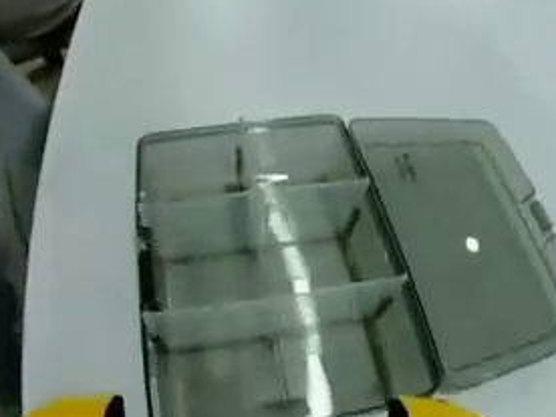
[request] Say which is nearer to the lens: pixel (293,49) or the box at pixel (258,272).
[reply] The box at pixel (258,272).
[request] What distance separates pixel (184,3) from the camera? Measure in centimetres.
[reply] 40.3 centimetres.
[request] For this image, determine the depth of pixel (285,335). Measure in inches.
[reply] 8.2 inches.
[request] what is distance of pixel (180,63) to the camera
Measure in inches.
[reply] 13.2 inches.
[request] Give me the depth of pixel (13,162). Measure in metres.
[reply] 0.265 metres.
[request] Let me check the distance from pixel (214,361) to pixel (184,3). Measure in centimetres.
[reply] 36.3 centimetres.
